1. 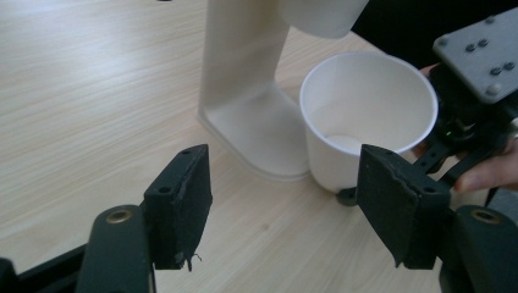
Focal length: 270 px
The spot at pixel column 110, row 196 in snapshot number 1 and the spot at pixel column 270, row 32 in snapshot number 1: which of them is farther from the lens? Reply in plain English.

Farther: the spot at pixel column 270, row 32 in snapshot number 1

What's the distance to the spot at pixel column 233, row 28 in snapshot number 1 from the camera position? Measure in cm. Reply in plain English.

About 21.3 centimetres from the camera.

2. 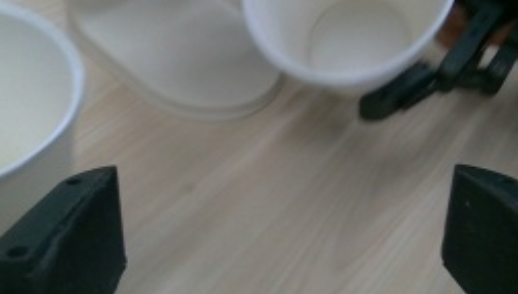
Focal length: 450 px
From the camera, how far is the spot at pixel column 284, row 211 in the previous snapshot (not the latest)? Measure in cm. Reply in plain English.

I'd say 23.2 centimetres.

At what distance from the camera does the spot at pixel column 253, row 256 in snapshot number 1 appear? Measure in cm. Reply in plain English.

Looks like 20.3 centimetres.

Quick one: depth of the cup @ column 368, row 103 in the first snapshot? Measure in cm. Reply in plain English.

The cup @ column 368, row 103 in the first snapshot sits about 21.9 centimetres away.

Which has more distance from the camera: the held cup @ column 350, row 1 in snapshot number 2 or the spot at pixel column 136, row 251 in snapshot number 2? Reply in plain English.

Farther: the held cup @ column 350, row 1 in snapshot number 2

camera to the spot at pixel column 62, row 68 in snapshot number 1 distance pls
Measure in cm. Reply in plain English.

The depth is 26.7 centimetres.

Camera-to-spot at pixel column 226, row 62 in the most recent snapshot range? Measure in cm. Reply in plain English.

It's 27.5 centimetres away.

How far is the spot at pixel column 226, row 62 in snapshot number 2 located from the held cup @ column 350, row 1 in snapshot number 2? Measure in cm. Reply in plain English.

7.9 centimetres or so.

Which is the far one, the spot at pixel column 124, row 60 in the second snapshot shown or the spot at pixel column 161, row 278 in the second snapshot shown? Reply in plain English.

The more distant is the spot at pixel column 124, row 60 in the second snapshot shown.

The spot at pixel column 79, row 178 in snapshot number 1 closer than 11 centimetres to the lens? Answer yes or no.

no

